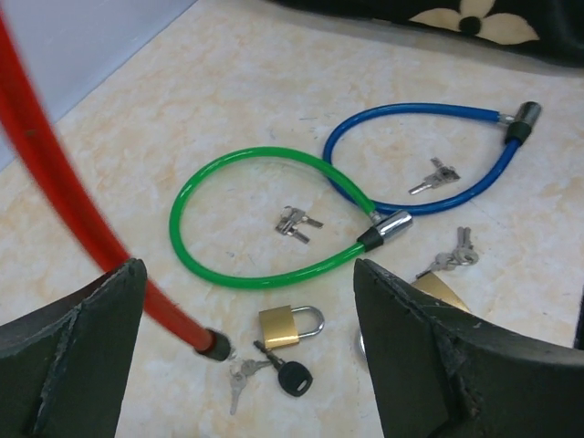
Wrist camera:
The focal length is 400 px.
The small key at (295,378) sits 9.0 in from the gripper's fingertips.
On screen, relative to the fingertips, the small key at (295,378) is lower.
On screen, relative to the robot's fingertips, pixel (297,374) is lower.
